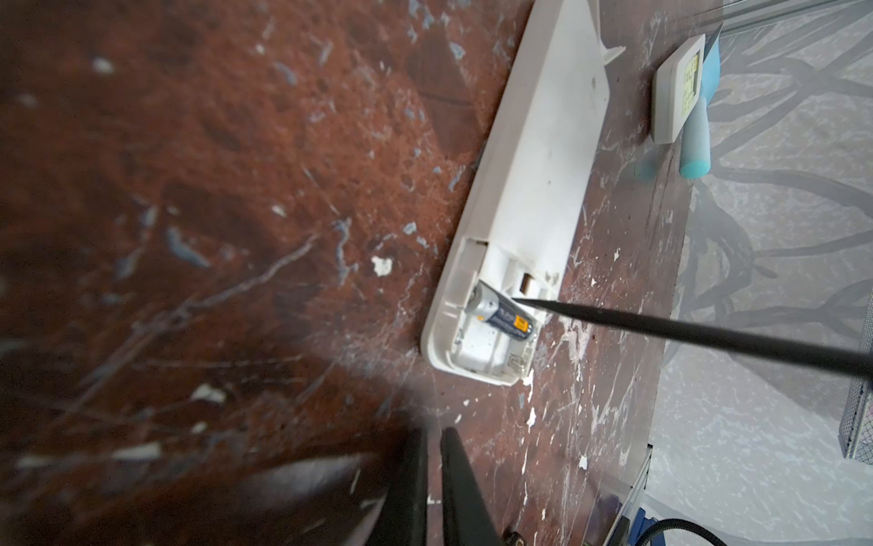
(1) Taking horizontal pixel position as a number rising toward the right, does the screwdriver @ (684, 330) score higher than the white remote control @ (534, 165)?
Solution: yes
(2) If you nudge a selection box from the screwdriver @ (684, 330) to the white remote control @ (534, 165) on this image using arrow keys, do you press left or right?
Solution: left
